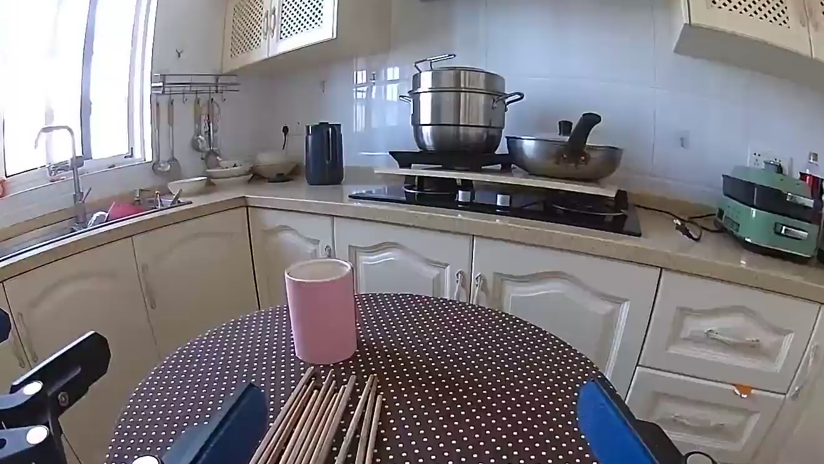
* **the upright pink cylindrical holder width (real):** 85 mm.
* **longest side of the upright pink cylindrical holder:** 137 mm.
* **the brown polka-dot cloth distance from viewpoint:** 444 mm.
* **the upright pink cylindrical holder z distance from camera:** 442 mm.
